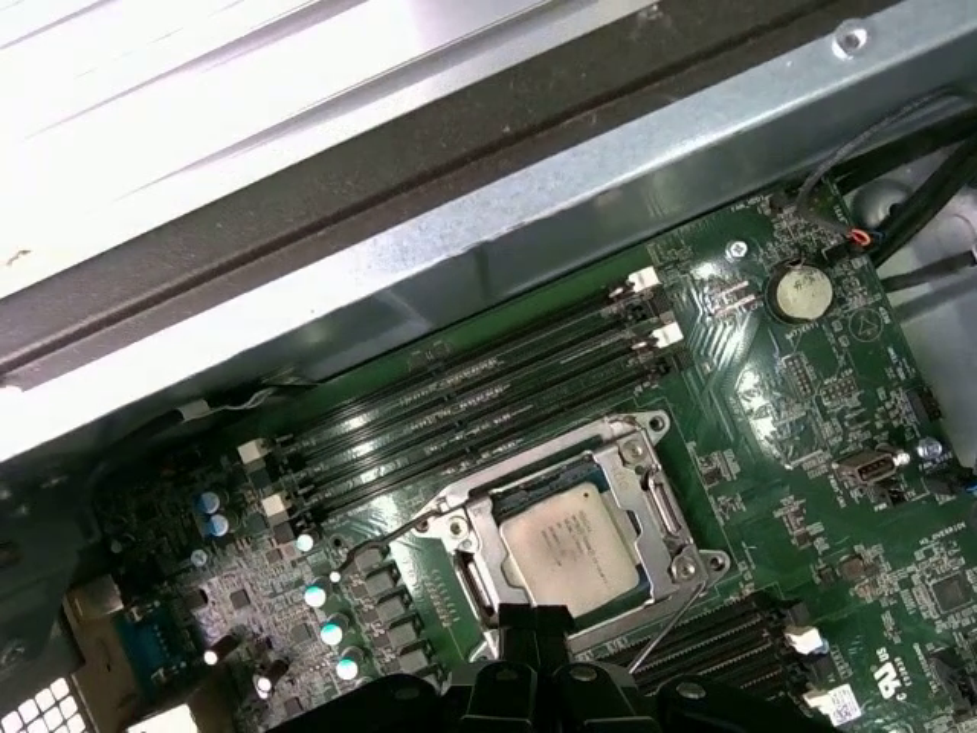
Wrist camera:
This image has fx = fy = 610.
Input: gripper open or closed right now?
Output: Looks closed
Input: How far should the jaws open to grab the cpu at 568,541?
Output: 39 millimetres
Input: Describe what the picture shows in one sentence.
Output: A black gripper at the bottom edge is over a computer motherboard in a metal case, with a processor in its socket, memory slots and a round coin-cell battery in view.
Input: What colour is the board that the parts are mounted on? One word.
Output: Green
